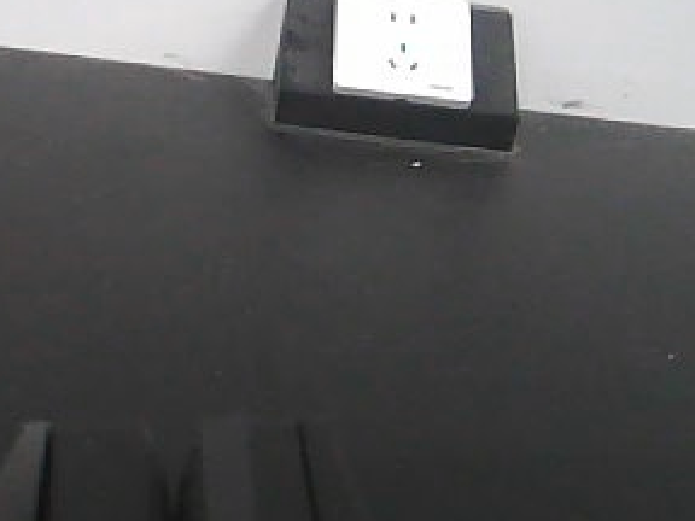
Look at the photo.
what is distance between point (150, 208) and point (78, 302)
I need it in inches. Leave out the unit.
4.3
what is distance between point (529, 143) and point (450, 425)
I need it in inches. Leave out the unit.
13.6
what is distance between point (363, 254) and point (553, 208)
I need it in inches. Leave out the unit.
5.7
